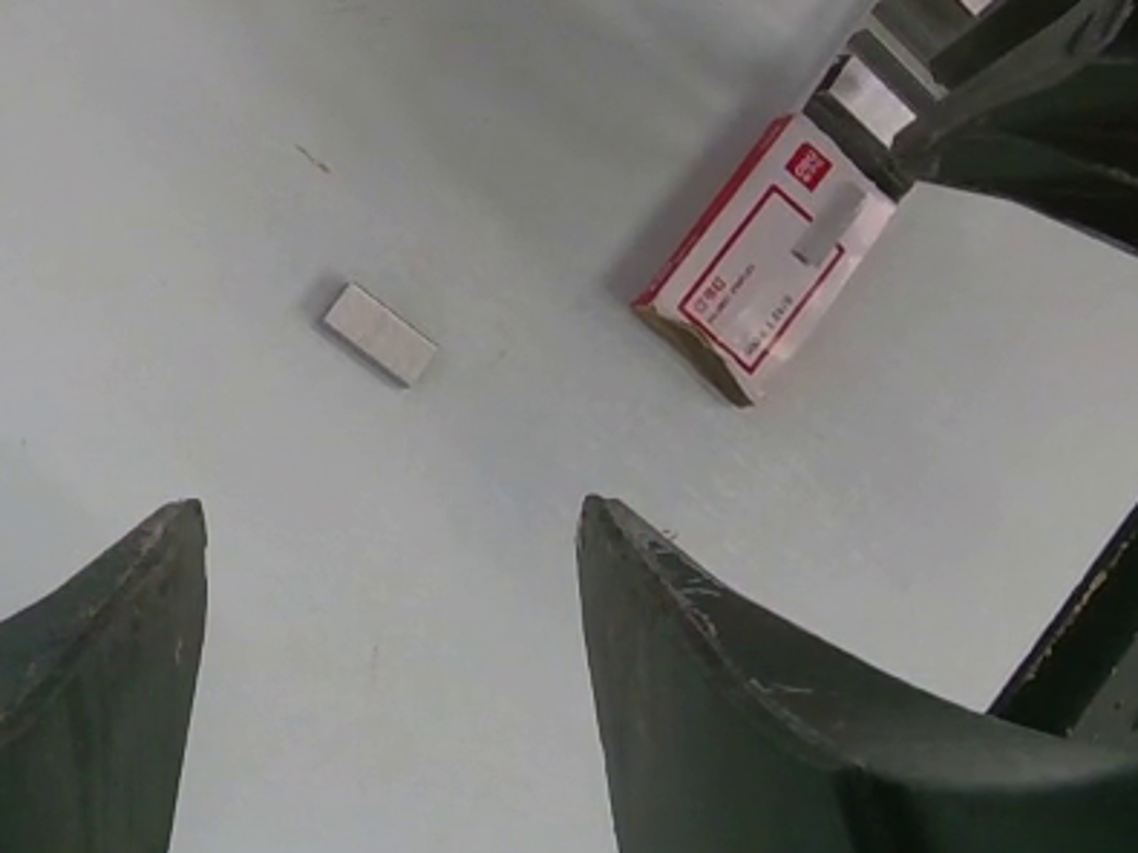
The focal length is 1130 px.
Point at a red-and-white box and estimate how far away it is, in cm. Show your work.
Position in the image: (764, 260)
Edges: (692, 358), (845, 155)
Apparent size = √((845 − 692)² + (358 − 155)²) = 254 px
Physical size ≈ 7.0 cm
Distance = focal length × physical size / apparent size = 1130 × 7.0 / 254 = 31.1 cm
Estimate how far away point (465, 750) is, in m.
0.280
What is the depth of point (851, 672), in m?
0.090
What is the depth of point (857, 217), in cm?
29.9
